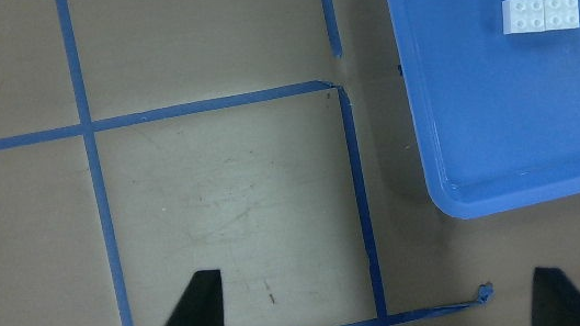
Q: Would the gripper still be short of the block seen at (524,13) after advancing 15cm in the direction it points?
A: Yes
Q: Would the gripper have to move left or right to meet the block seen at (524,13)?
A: right
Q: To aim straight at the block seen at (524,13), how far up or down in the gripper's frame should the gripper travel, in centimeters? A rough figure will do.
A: 9 up
